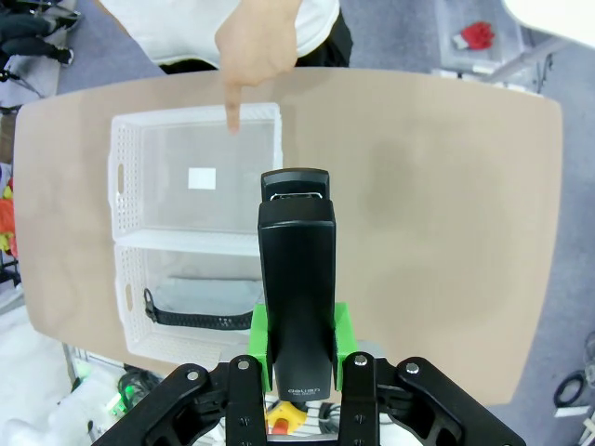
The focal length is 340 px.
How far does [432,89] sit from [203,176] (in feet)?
1.330

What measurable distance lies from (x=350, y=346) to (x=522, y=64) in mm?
1072

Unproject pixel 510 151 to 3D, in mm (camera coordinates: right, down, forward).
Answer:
(352, -128, 473)

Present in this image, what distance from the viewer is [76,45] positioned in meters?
1.456

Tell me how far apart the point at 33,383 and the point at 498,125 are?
2.377 metres

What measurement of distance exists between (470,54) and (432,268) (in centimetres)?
121.2

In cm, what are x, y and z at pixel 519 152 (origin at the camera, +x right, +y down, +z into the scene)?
(36.9, -12.7, 47.0)

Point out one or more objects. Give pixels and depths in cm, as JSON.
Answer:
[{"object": "black stapler", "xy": [296, 280], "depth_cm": 11.4}]

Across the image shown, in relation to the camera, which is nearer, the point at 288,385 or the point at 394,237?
the point at 288,385

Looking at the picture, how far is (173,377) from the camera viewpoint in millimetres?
95

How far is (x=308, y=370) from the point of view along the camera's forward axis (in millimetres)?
132

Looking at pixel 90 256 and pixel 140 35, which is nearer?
pixel 140 35

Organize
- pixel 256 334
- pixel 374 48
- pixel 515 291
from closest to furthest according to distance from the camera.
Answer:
pixel 256 334
pixel 515 291
pixel 374 48

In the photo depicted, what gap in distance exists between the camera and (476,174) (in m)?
0.488

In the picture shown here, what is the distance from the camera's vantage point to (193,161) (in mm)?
548

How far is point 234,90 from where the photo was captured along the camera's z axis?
1.173ft

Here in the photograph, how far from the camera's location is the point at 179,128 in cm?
54.2

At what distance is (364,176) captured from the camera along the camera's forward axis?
515mm
